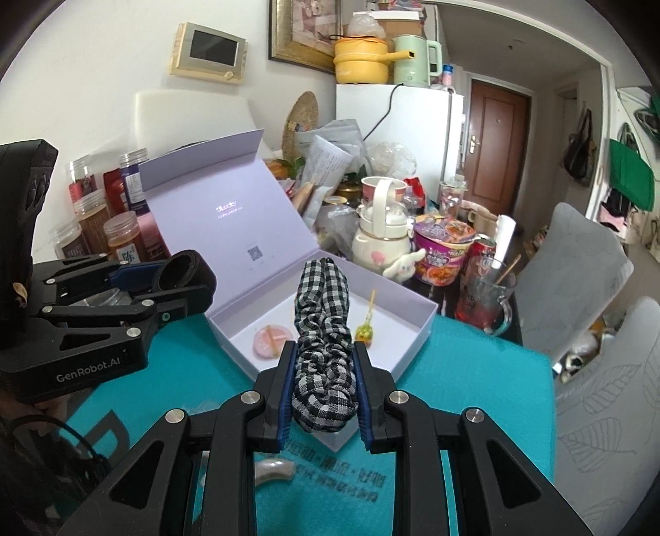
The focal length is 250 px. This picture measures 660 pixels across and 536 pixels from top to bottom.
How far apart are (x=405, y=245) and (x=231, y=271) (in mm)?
267

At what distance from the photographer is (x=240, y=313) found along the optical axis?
35.1cm

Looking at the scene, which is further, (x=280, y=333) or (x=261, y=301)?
(x=261, y=301)

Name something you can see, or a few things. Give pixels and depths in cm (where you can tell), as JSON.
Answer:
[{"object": "ring", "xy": [181, 274]}, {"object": "black-and-white checked scrunchie", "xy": [323, 330], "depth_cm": 11.8}, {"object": "lollipop", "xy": [365, 328], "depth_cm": 33.3}]

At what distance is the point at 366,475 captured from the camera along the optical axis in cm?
20.3

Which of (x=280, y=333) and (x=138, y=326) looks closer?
(x=138, y=326)

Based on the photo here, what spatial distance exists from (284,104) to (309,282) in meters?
0.84

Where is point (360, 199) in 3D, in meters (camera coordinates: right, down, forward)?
(0.090, -0.203, 0.606)

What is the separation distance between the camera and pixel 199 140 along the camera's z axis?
1.598 ft

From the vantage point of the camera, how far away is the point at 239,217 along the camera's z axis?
14.62 inches

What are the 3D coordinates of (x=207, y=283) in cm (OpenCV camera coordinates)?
(-7.6, 0.1, 15.3)

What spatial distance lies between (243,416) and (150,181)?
14.86 inches

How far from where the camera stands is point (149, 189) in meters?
0.30

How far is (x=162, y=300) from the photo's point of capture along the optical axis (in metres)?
0.12

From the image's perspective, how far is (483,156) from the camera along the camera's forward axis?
2754 millimetres

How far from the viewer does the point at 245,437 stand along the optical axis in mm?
61

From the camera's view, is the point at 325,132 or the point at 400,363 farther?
the point at 325,132

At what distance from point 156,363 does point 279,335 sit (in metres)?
0.20
